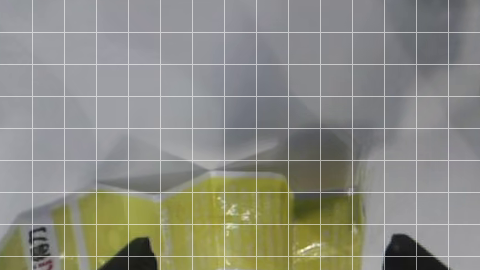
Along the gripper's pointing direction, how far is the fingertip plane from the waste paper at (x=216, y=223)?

approximately 28 mm

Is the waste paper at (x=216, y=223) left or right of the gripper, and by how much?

left by 17 mm

